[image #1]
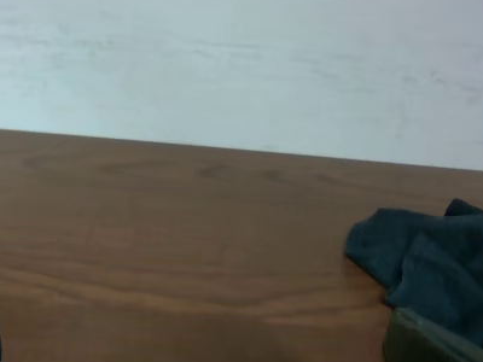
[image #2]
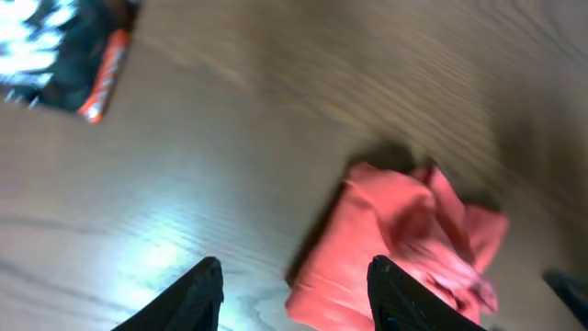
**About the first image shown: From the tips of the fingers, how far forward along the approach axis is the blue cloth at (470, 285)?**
0.172 m

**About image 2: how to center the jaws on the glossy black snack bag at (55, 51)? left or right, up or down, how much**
0.183 m to the left / 0.052 m up

